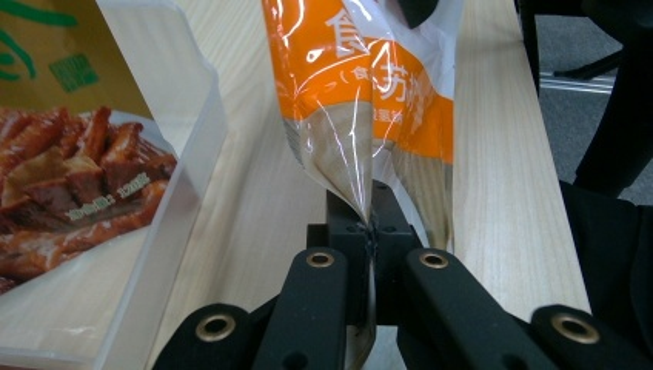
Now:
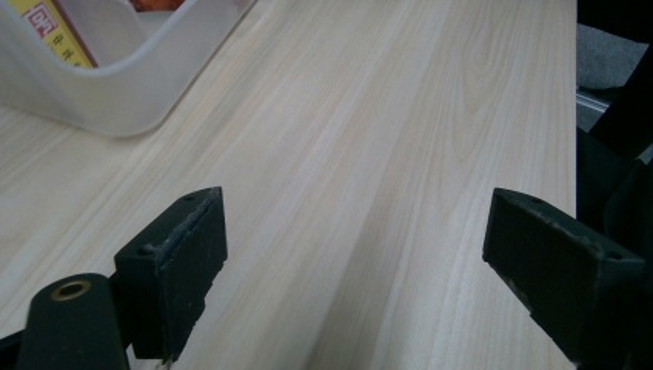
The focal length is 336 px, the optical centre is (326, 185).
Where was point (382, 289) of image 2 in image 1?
out of view
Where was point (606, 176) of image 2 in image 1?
[617, 244]
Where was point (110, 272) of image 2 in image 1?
out of view
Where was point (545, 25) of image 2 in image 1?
[507, 111]
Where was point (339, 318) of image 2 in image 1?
out of view
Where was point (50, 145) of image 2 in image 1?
out of view
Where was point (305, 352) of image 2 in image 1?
out of view
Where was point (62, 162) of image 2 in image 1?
out of view
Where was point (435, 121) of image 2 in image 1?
hidden
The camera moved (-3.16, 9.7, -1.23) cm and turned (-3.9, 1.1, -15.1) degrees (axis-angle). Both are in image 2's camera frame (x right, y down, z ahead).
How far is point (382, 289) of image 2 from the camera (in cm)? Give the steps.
In image 1: out of view, so can't triangulate
Depth ≈ 15.1 cm
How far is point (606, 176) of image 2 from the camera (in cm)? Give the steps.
In image 1: (617, 244)
Lens distortion: small
With the camera's turn undone = (617, 244) rotated by (3.9, -1.1, 15.1) degrees = (580, 290)
Shift in y = 290 - 176 = 114 px
Pixels from centre = 290 - 185 = 105 px
Depth = (focal length × move down - pixels from centre × move ahead) / shift = (336 × 9.7 - 105 × (-1.23)) / 114 = (3259.2 - (-129.15)) / 114 = 3388.35 / 114 = 29.7 cm
